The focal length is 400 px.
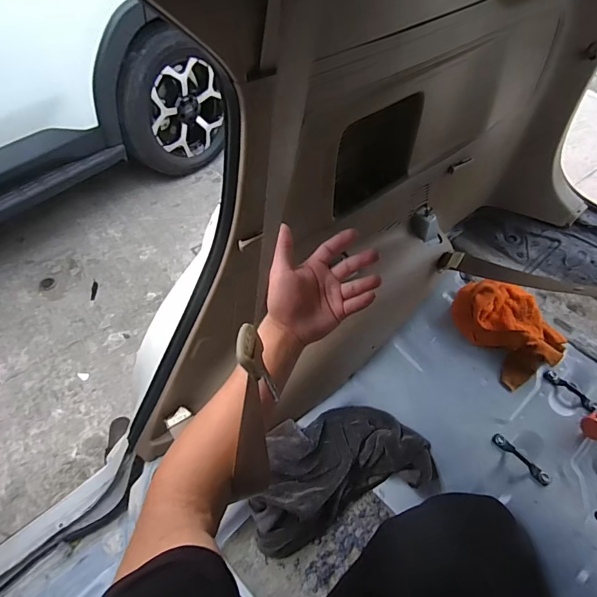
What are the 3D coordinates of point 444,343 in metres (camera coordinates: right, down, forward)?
(0.344, 0.107, 0.901)

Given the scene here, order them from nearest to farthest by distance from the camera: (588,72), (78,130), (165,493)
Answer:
(165,493)
(588,72)
(78,130)

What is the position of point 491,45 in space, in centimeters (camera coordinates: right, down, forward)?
(34.2, -44.2, 69.0)

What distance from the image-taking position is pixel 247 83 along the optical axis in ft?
1.504

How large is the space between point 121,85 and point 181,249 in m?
0.762

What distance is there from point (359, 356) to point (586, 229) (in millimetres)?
807

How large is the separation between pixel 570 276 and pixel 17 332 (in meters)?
2.056

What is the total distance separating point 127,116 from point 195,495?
6.728 feet

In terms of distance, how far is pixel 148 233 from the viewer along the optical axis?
2.107 metres

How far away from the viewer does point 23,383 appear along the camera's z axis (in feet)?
5.456

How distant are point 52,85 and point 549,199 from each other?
6.199 ft

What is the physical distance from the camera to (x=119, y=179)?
2.345 m

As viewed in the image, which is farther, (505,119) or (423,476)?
(505,119)

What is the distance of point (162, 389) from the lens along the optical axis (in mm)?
753

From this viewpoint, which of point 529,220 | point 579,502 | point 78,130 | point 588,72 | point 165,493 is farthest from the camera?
point 78,130

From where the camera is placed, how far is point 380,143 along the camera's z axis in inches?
28.66

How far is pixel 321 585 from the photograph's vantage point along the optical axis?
0.725 meters

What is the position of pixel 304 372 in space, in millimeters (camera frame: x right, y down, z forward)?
(17, 154, 812)

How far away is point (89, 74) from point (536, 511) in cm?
215.1

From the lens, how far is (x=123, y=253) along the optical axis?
203.7cm

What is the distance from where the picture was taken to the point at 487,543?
2.034 ft

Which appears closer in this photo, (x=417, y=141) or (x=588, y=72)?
(x=417, y=141)

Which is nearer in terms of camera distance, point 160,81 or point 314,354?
point 314,354
